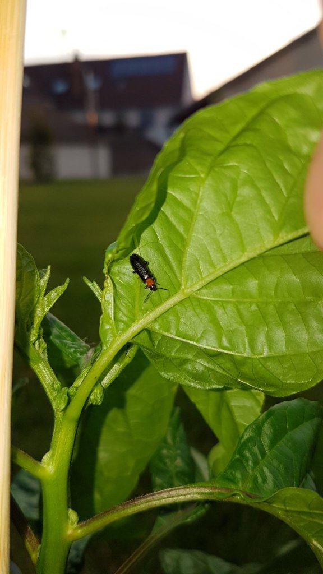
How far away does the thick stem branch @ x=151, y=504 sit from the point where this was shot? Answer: 18.3 centimetres
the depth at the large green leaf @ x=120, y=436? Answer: 19.7 centimetres
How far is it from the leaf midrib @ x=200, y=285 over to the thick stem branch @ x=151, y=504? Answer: 5.3 centimetres
